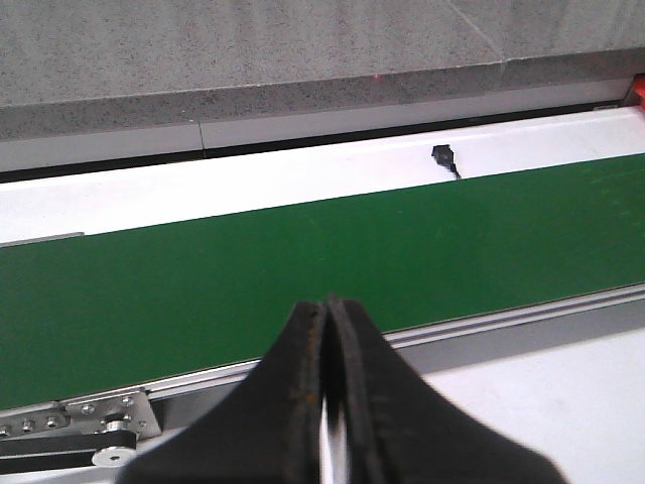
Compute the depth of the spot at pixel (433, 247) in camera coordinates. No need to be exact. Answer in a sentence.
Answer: The spot at pixel (433, 247) sits 42 cm from the camera.
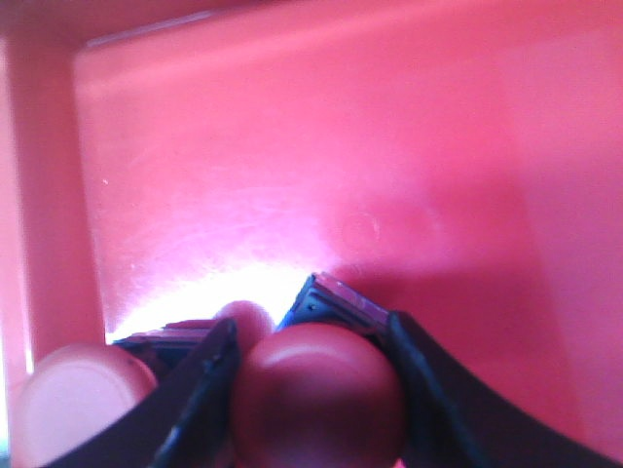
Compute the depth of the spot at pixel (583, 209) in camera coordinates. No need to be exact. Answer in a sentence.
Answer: The spot at pixel (583, 209) sits 18 cm from the camera.
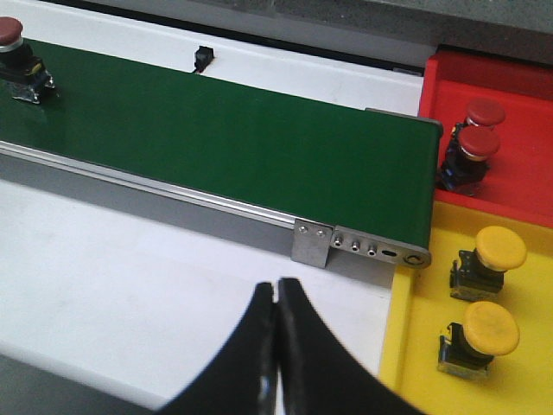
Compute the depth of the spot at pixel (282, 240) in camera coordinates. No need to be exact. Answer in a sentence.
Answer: The spot at pixel (282, 240) sits 42 cm from the camera.
